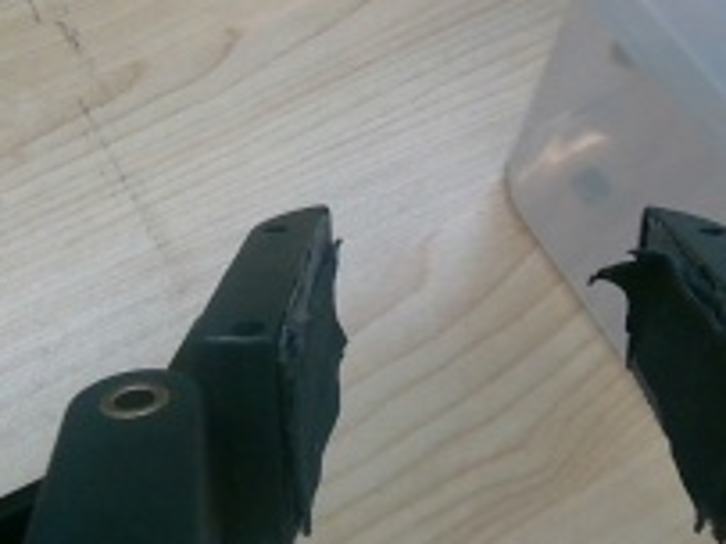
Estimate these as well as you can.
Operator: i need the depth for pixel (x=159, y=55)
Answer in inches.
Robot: Depth: 10.0 in.
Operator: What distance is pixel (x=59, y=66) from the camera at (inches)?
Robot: Maybe 9.9 in.
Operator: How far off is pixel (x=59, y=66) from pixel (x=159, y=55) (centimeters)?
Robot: That's roughly 3.0 cm.
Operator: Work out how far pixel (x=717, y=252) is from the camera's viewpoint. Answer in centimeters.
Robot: Maybe 9.3 cm.
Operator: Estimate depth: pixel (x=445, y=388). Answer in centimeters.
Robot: It's 21.5 cm away.
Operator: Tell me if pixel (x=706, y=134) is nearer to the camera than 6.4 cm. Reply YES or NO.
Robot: NO.
